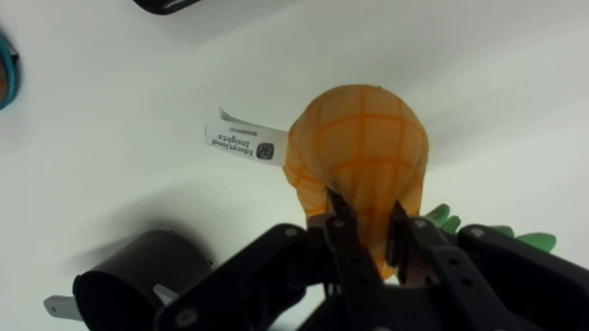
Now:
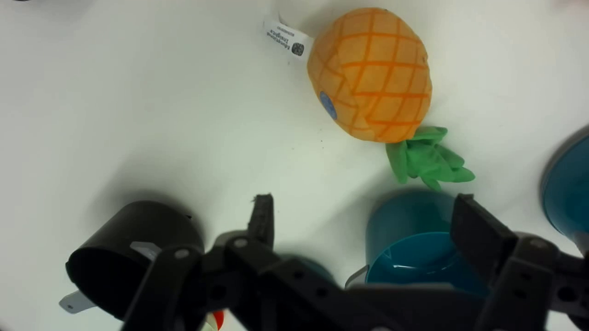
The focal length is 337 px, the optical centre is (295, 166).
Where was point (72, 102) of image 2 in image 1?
[145, 116]
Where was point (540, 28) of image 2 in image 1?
out of view
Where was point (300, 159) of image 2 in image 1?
hidden
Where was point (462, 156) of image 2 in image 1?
hidden
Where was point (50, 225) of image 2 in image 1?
[62, 213]
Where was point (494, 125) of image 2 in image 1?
hidden
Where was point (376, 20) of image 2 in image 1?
moved
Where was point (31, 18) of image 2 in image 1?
[144, 30]
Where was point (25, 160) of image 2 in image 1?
[69, 146]
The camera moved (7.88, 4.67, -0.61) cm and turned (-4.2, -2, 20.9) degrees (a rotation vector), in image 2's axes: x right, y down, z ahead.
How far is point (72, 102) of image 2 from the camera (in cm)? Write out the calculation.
Match in image 1: (145, 116)
Lens distortion: small
With the camera's turn undone = (145, 116) rotated by (4.2, 2, -20.9) degrees = (145, 147)
Shift in x = 145 - 72 = 73 px
Pixels from centre = 145 - 295 = -150 px
Depth = (focal length · move right - pixels from centre · move ahead) / shift = (337 · 7.88 - (-150) · (-0.61)) / 73 = (2655.56 - 91.5) / 73 = 2564.06 / 73 = 35.1 cm
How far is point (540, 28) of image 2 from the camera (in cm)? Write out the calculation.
Match in image 1: out of view, so can't triangulate
Depth ≈ 26.7 cm
